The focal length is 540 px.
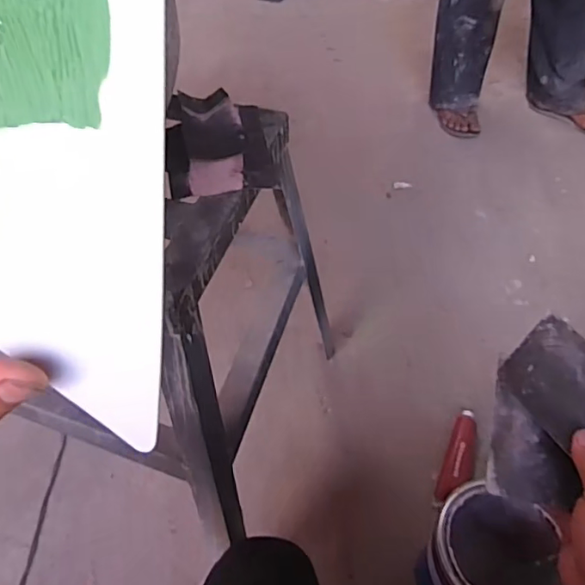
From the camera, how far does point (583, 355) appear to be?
1.750 feet

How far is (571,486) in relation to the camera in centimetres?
48.5

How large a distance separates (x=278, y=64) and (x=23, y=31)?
1.72 m

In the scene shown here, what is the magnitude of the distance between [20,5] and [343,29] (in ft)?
6.65

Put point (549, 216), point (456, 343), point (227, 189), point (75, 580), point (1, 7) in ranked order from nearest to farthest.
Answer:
point (1, 7) < point (227, 189) < point (75, 580) < point (456, 343) < point (549, 216)

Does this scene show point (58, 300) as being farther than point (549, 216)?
No

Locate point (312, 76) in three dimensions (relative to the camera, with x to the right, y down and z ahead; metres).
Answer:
(0.065, -0.721, 1.742)

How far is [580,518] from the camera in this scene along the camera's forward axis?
1.478ft

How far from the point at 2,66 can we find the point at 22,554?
0.92m

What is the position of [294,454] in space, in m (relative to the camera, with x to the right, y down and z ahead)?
(0.001, 0.282, 0.980)

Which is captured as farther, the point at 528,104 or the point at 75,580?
the point at 528,104

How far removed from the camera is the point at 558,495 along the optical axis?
48.6cm

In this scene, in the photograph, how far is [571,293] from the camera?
1164mm

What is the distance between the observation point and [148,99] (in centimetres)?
17.3

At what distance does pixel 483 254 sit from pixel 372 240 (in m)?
0.26

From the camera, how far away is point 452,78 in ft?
5.15

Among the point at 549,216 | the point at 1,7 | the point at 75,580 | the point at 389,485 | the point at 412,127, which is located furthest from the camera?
the point at 412,127

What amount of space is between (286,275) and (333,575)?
18.28 inches

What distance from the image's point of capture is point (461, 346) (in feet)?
3.80

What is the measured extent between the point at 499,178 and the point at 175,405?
1.16m

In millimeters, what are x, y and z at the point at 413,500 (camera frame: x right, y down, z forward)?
(195, 337, 931)

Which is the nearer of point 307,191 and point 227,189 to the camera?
point 227,189

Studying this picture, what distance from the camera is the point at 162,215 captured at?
7.15 inches
